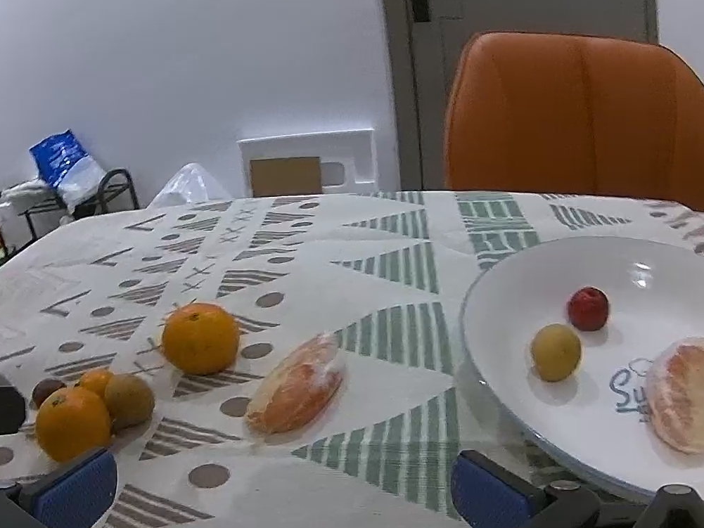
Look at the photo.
Would the camera flash's light be stronger by the time it reached the peeled segment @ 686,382 than at the tiny orange fruit @ 201,334?
Answer:
yes
Moving at the same steady speed straight from the camera, which could the gripper reach first, the tiny orange fruit @ 201,334 or the peeled segment?
Answer:
the peeled segment
To shift a zoomed-in viewing window from the tiny orange fruit @ 201,334 over to the peeled segment, would the window move right or left?
Answer:
right
Which side of the tiny orange fruit @ 201,334, left or right in the camera view, faces away from the peeled segment?
Answer:
left
